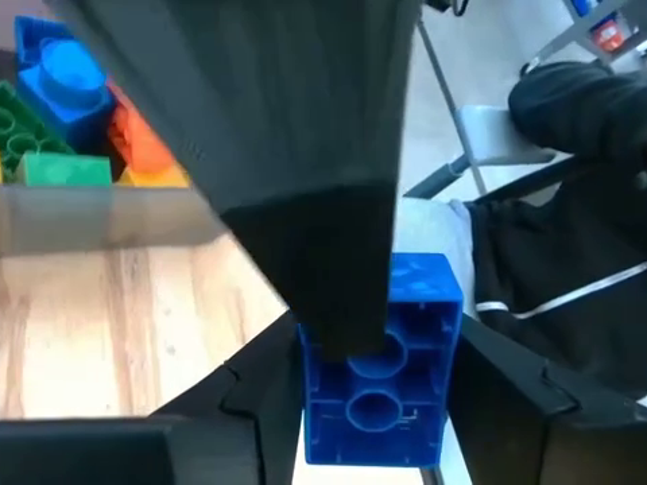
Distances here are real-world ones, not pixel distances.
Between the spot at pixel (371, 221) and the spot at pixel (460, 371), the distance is four centimetres.
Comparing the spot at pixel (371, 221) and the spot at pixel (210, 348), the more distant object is the spot at pixel (210, 348).
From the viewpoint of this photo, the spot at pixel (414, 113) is two hundred eight centimetres away.
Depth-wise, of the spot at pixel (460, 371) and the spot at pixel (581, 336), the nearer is the spot at pixel (460, 371).
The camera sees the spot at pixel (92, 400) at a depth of twenty-one centimetres.
